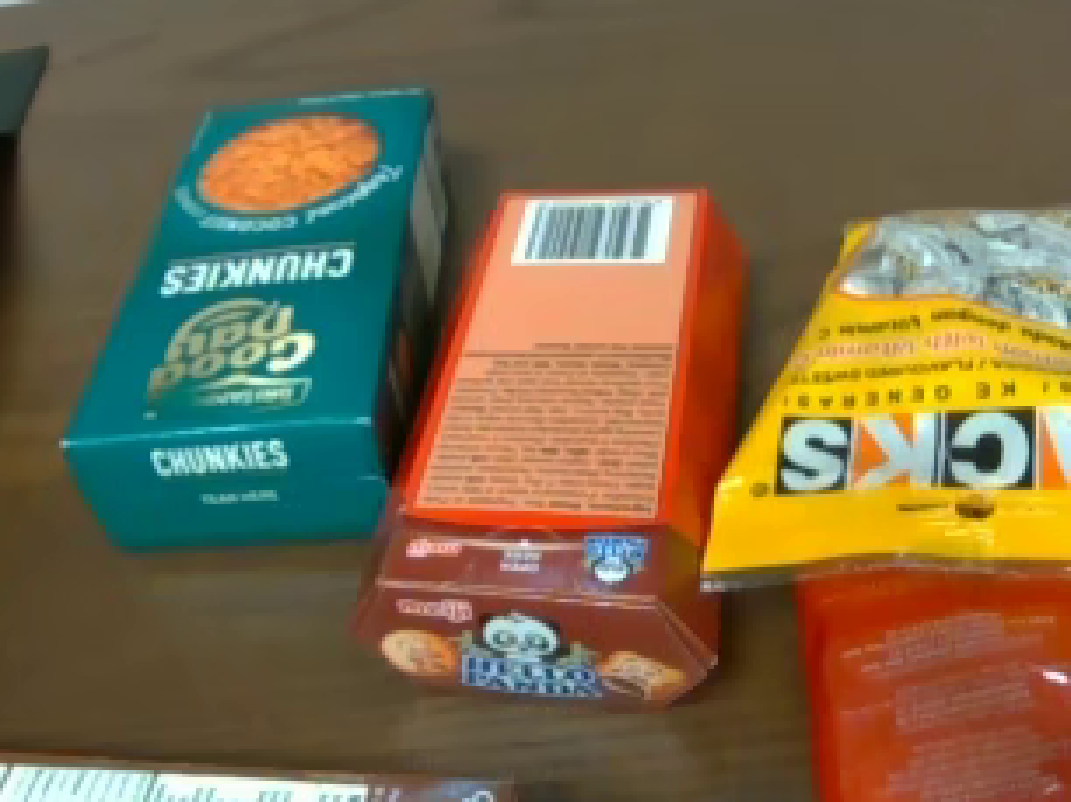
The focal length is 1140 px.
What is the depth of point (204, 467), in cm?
27.6
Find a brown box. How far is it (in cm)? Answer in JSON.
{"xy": [533, 583], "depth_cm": 23.4}
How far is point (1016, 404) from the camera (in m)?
0.235
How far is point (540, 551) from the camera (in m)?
0.236
